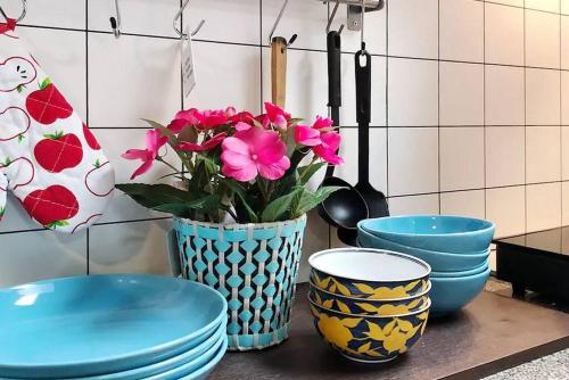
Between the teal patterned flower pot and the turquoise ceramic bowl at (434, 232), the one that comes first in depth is the teal patterned flower pot.
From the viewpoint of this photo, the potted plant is 895 mm away.
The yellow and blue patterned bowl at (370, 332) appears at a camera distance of 843 mm.
